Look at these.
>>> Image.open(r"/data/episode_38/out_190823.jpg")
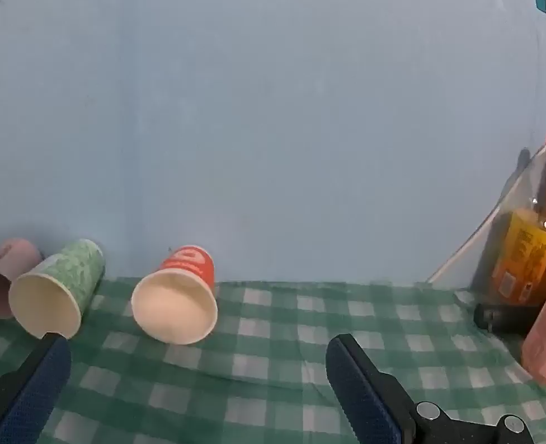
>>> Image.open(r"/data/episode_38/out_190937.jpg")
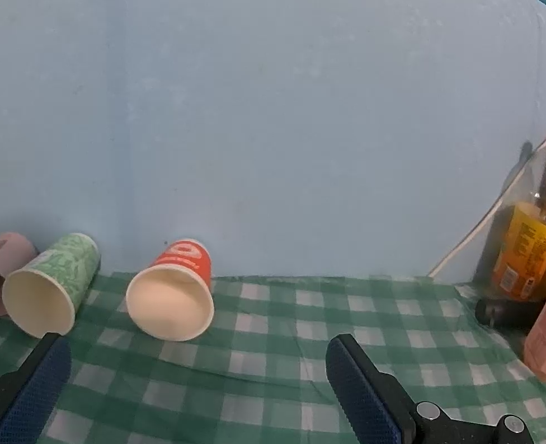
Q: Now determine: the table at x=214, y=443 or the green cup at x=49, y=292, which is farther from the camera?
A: The green cup
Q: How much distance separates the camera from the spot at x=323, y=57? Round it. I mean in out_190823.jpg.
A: 0.35 meters
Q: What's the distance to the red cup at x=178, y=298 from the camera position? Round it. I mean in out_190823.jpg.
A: 0.33 meters
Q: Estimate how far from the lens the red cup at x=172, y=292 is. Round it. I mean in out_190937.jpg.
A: 0.32 meters
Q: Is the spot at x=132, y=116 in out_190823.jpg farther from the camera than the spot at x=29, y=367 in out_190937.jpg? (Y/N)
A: Y
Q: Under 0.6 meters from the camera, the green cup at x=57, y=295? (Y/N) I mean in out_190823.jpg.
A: Y
